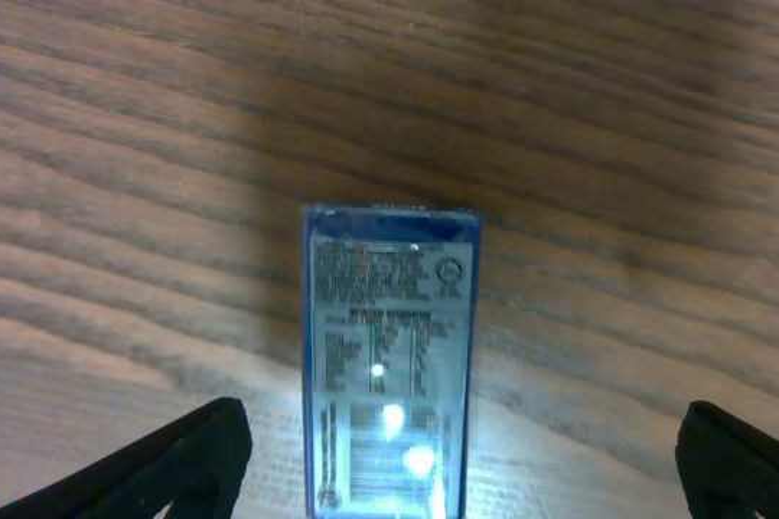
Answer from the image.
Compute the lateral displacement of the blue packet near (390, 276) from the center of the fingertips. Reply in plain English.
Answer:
With respect to the gripper tips, the lateral displacement of the blue packet near (390, 276) is 1.4 centimetres to the left.
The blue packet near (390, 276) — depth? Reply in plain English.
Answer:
From the lens, the blue packet near (390, 276) is about 10.1 centimetres away.
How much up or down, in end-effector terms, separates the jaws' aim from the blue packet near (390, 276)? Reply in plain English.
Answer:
Relative to where the jaws point in the wrist view, the blue packet near (390, 276) is 2.5 centimetres up.
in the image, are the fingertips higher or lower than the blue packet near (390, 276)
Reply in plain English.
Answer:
In the image, the fingertips appear lower than the blue packet near (390, 276).
